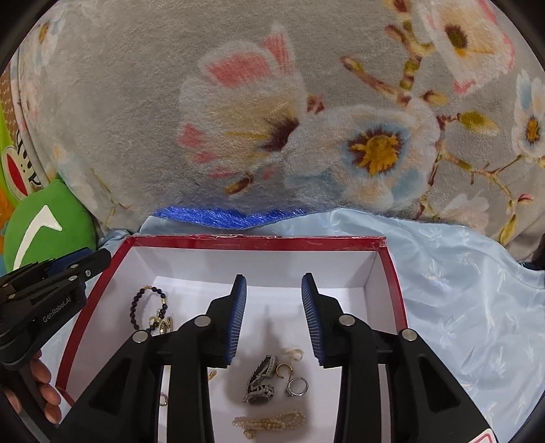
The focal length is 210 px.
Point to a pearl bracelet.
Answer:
[273,421]

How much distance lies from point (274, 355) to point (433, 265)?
223 mm

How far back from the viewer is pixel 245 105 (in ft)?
0.680

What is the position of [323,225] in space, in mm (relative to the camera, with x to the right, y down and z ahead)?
(67, -5, 277)

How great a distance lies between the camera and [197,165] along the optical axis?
0.282 meters

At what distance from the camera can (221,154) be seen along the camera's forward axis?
0.862ft

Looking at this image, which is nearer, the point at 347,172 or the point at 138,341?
the point at 138,341

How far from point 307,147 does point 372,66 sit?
12.8cm

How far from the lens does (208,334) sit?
73 mm

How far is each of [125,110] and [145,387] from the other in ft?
1.061

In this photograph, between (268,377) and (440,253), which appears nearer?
(268,377)

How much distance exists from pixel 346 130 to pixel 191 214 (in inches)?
10.78

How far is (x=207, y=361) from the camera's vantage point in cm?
6.4

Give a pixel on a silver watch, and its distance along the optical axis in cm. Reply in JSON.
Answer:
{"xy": [262, 378], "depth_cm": 17.3}

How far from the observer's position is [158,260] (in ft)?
0.871

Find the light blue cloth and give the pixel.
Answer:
(477,307)

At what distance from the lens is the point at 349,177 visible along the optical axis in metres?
0.263

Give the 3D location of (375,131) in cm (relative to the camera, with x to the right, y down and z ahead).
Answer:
(11.6, -11.2, 20.4)

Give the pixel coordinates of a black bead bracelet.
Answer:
(136,307)

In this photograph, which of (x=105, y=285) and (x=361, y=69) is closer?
(x=361, y=69)

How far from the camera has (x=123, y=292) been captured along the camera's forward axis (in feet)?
0.754
